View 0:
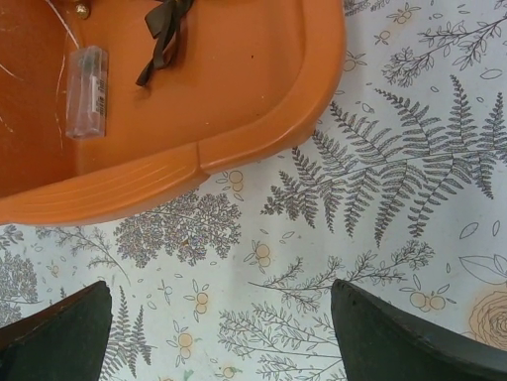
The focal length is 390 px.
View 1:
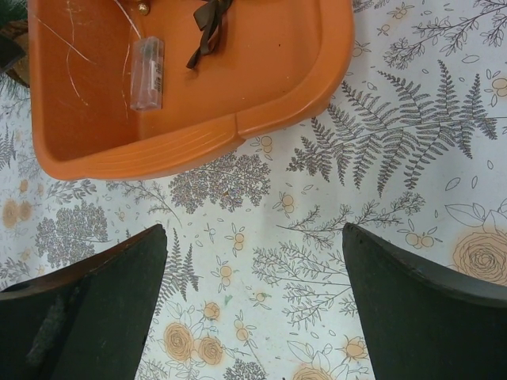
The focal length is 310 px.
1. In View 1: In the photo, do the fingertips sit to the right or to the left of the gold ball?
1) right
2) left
1)
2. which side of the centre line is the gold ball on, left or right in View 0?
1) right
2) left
2)
